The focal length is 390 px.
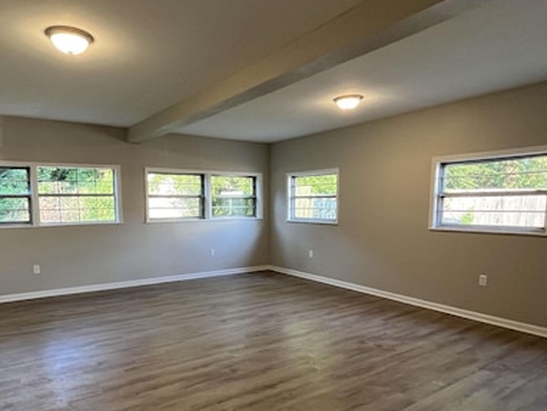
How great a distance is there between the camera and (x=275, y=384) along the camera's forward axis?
288cm

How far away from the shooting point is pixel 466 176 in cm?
507

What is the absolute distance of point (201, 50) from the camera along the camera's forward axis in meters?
3.10

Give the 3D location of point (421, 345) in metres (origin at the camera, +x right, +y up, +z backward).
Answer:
(1.39, -1.37, -3.83)

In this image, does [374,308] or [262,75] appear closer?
[262,75]

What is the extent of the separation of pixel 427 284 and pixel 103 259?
184 inches

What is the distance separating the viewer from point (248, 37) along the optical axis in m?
2.90

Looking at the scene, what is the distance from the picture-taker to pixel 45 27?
2.57m

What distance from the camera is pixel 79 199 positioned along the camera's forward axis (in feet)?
18.4

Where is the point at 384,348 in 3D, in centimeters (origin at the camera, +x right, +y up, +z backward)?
(102, -137, -371)

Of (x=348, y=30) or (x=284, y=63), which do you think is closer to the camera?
(x=348, y=30)

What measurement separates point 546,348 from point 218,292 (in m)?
3.86

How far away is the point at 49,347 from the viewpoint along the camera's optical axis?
132 inches

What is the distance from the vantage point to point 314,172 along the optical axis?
22.6 ft

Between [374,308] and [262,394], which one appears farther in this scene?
[374,308]

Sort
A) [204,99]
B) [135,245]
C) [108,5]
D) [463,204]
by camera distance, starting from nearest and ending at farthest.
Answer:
[108,5] → [204,99] → [463,204] → [135,245]

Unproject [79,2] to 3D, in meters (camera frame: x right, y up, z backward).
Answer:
(-1.17, 1.20, -2.29)

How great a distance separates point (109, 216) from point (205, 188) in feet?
5.84

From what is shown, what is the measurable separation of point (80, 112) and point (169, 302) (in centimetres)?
281

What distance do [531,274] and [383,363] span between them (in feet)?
6.90

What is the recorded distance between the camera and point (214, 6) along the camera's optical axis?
2.45 meters

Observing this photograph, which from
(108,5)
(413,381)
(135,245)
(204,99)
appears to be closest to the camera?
(108,5)

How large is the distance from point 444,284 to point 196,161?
168 inches
